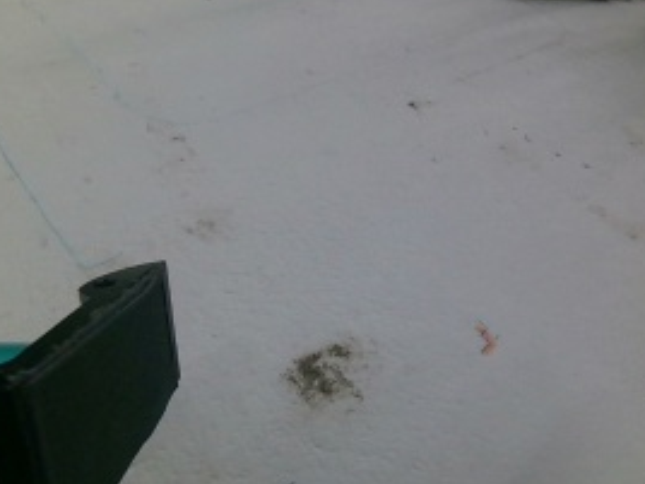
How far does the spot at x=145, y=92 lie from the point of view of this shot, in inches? 10.1 in
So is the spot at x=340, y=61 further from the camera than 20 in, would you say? no
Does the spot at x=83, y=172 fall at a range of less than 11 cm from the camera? no
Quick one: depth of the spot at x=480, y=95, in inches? 10.9 in
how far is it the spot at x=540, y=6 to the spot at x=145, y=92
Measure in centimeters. 28.1 cm
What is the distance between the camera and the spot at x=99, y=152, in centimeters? 22.5 cm
